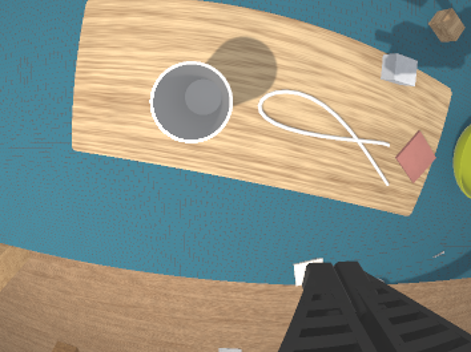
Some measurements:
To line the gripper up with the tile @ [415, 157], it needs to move 10.8 inches to the right.
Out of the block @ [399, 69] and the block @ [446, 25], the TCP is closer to the block @ [399, 69].
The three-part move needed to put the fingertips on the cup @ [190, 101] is 3.3 inches to the left, 1.5 inches up and 11.7 inches forward.
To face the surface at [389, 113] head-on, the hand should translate 8.2 inches to the right and 1.6 inches up.
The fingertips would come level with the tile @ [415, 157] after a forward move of 11.4 inches.
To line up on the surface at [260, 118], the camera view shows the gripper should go up.
